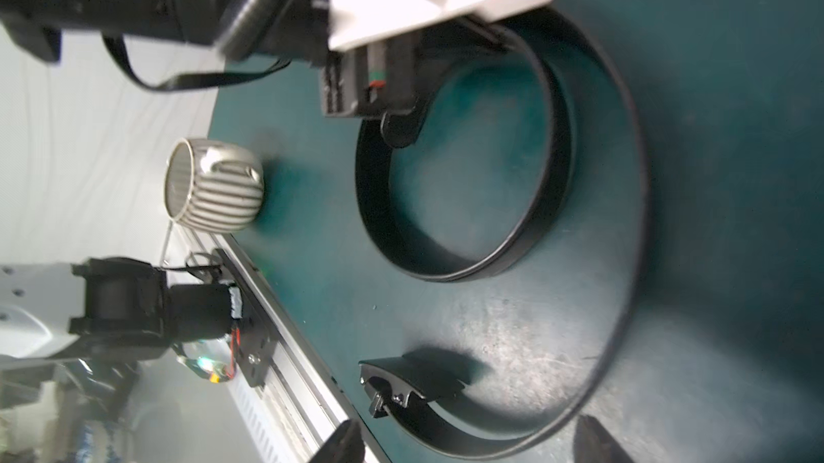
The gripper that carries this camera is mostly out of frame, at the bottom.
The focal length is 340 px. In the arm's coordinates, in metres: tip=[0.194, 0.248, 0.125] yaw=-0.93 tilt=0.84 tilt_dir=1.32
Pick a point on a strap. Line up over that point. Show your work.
Strap: pixel (402, 382)
Where the gripper would land: (579, 375)
Gap right in the picture ≈ -0.096 m
Gap up in the picture ≈ -0.010 m
Picture right, in the arm's axes = (cos(yaw), sin(yaw)) = (cos(-0.93), sin(-0.93)) = (0.598, -0.802)
Picture up, in the arm's axes = (-sin(yaw), cos(yaw)) = (0.802, 0.598)
Move = gap right * picture right + gap up * picture up = -0.096 * (0.598, -0.802) + (-0.010) * (0.802, 0.598) = (-0.065, 0.071) m
Target = tip + move = (0.194, 0.248) + (-0.065, 0.071) = (0.129, 0.319) m
Length of the move = sqrt((-0.065)^2 + 0.071^2) = 0.096 m
Already lined up (within 0.02 m)? 0.096 >= 0.02, so no
